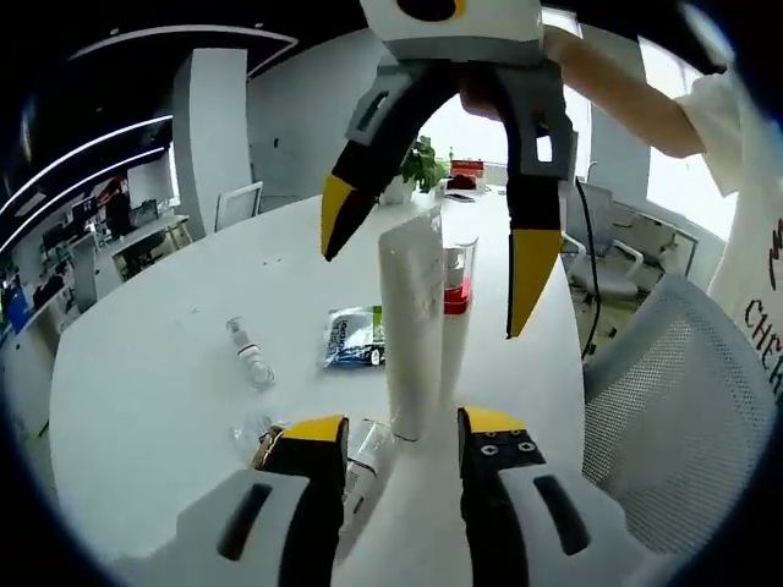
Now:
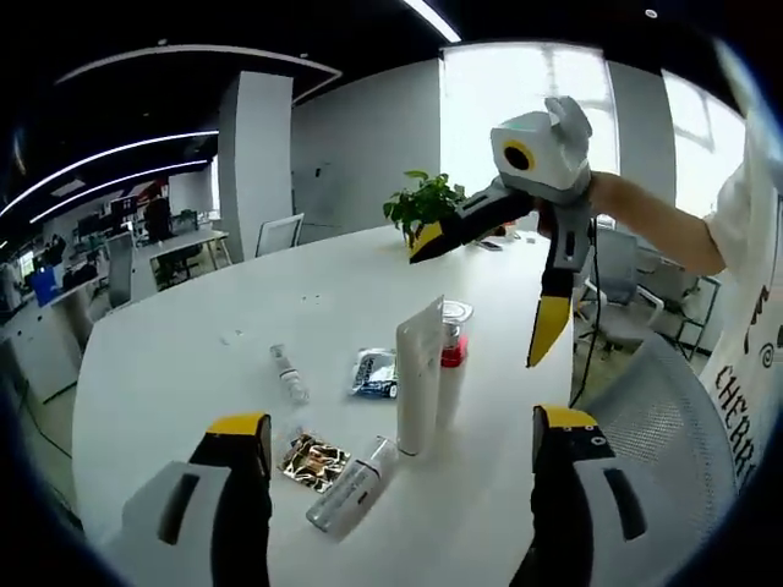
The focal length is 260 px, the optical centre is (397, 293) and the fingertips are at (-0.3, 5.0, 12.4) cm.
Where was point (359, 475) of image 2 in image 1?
[350, 476]
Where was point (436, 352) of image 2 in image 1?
[437, 291]
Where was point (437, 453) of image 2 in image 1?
[441, 433]
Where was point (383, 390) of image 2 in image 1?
[363, 357]
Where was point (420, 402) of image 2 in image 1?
[420, 366]
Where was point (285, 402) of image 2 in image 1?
[247, 387]
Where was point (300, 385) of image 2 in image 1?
[262, 363]
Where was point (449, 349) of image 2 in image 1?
[451, 288]
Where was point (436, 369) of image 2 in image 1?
[438, 317]
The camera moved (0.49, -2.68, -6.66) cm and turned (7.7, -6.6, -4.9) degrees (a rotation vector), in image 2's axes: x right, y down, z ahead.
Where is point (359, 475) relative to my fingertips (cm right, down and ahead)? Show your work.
Match in image 1: (350, 476)
Lens distortion: too large to triangulate
Depth by eye ≈ 19.8 cm
Right of the camera ≈ -3.5 cm
Down from the camera ≈ 17.1 cm
From the fingertips = (right, down, depth) - fingertips = (-3.5, 17.1, 19.8) - (-0.3, 5.0, 12.4) = (-3.2, 12.1, 7.4) cm
Would closing now pinch that exact spot? no
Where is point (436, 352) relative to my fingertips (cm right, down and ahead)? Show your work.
Match in image 1: (437, 291)
Lens distortion: small
With the camera's turn undone = (437, 291) rotated by (-7.7, 6.6, 4.9) degrees = (467, 331)
Parallax in x = 467 - 436 = 31 px
Pixels from centre = 467 - 397 = 70 px
Depth = (focal length × move right - pixels from centre × move ahead) / parallax = (260 × 0.49 - 70 × (-6.66)) / 31 = (127.4 - (-466.2)) / 31 = 593.6 / 31 = 19.1 cm
Right of the camera ≈ 3.0 cm
Down from the camera ≈ 4.5 cm
From the fingertips = (right, down, depth) - fingertips = (3.0, 4.5, 19.1) - (-0.3, 5.0, 12.4) = (3.3, -0.5, 6.7) cm
Would closing now pinch that exact spot? no
